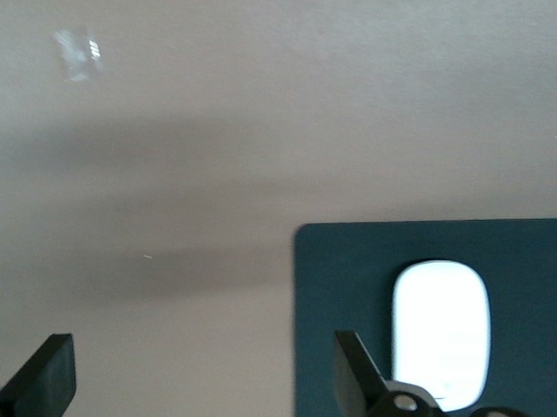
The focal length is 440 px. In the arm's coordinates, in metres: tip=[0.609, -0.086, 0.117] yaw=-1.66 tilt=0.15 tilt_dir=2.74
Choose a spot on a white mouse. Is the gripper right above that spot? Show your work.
White mouse: at (441, 316)
Going straight down, the gripper lands at: (226, 226)
Offset right in the picture ≈ 0.136 m
Offset up in the picture ≈ -0.053 m
Picture right, in the arm's axes = (cos(yaw), sin(yaw)) = (cos(-1.66), sin(-1.66)) = (-0.089, -0.996)
Picture up, in the arm's axes = (-sin(yaw), cos(yaw)) = (0.996, -0.089)
Move = offset right × picture right + offset up × picture up = 0.136 × (-0.089, -0.996) + (-0.053) × (0.996, -0.089) = (-0.065, -0.131) m
Target = tip + move = (0.609, -0.086) + (-0.065, -0.131) = (0.544, -0.217) m
Length of the move = √((-0.065)² + (-0.131)²) = 0.146 m
Lined up (within 0.02 m)? 0.146 ≥ 0.02, so no
